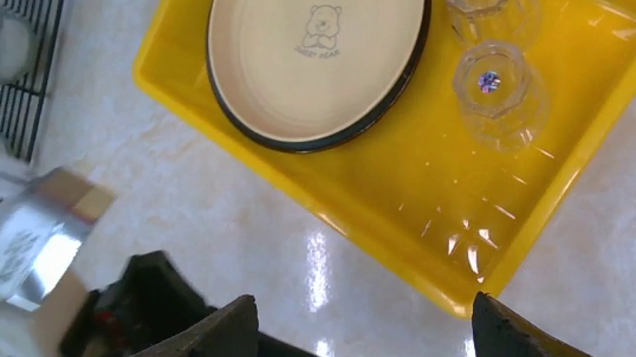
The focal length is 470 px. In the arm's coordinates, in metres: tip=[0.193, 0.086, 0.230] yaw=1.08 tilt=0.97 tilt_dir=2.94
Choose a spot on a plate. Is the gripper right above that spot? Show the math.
Plate: at (316, 34)
Going straight down, the gripper lands at: (481, 278)
Offset right in the picture ≈ -0.133 m
Offset up in the picture ≈ 0.201 m
Picture right, in the arm's axes = (cos(yaw), sin(yaw)) = (cos(1.08), sin(1.08)) = (0.471, 0.882)
Picture up, in the arm's axes = (-sin(yaw), cos(yaw)) = (-0.882, 0.471)
Move = offset right * picture right + offset up * picture up = -0.133 * (0.471, 0.882) + 0.201 * (-0.882, 0.471) = (-0.240, -0.023) m
Target = tip + move = (0.193, 0.086) + (-0.240, -0.023) = (-0.047, 0.063) m
Distance to move = sqrt((-0.240)^2 + (-0.023)^2) = 0.241 m
Lined up (within 0.02 m)? 0.241 >= 0.02, so no
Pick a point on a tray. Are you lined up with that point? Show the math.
Tray: at (450, 212)
Going straight down, the gripper lands at: (481, 278)
Offset right in the picture ≈ -0.024 m
Offset up in the picture ≈ 0.051 m
Picture right, in the arm's axes = (cos(yaw), sin(yaw)) = (cos(1.08), sin(1.08)) = (0.471, 0.882)
Picture up, in the arm's axes = (-sin(yaw), cos(yaw)) = (-0.882, 0.471)
Move = offset right * picture right + offset up * picture up = -0.024 * (0.471, 0.882) + 0.051 * (-0.882, 0.471) = (-0.056, 0.003) m
Target = tip + move = (0.193, 0.086) + (-0.056, 0.003) = (0.137, 0.089) m
Distance to move = sqrt((-0.056)^2 + 0.003^2) = 0.056 m
Lined up (within 0.02 m)? 0.056 >= 0.02, so no
